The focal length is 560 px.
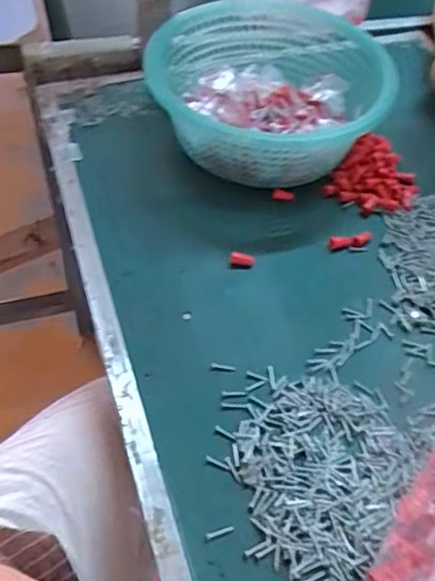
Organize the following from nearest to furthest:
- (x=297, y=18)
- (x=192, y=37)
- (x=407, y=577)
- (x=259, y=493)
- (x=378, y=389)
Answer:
(x=407, y=577) < (x=259, y=493) < (x=378, y=389) < (x=192, y=37) < (x=297, y=18)

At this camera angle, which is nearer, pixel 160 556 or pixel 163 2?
pixel 160 556

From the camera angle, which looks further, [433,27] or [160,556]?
[433,27]

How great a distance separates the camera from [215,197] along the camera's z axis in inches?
25.06

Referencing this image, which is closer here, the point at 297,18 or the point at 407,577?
the point at 407,577

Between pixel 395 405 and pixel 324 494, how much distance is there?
104 mm

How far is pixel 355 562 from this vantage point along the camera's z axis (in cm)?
41.1

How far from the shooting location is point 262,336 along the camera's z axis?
1.722ft

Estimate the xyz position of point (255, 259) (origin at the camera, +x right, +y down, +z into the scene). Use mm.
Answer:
(40, -33, 577)

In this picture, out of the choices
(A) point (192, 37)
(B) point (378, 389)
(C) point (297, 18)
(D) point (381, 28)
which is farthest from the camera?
(D) point (381, 28)

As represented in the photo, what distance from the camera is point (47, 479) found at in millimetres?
460

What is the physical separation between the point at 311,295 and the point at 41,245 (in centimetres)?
91.8

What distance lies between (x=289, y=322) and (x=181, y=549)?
8.51 inches

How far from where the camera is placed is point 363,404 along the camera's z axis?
19.14 inches

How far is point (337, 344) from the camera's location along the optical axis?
0.522 metres

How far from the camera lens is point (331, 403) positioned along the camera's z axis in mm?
485

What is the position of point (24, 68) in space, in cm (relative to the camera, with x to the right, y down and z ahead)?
(-26.3, -30.3, 76.0)

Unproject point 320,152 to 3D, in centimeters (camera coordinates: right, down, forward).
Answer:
(11.1, -14.8, 59.1)

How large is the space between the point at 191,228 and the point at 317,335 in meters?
0.187

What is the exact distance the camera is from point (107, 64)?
769 mm

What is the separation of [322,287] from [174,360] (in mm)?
169

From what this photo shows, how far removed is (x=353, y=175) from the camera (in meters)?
0.643

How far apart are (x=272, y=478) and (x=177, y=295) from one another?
0.195 m
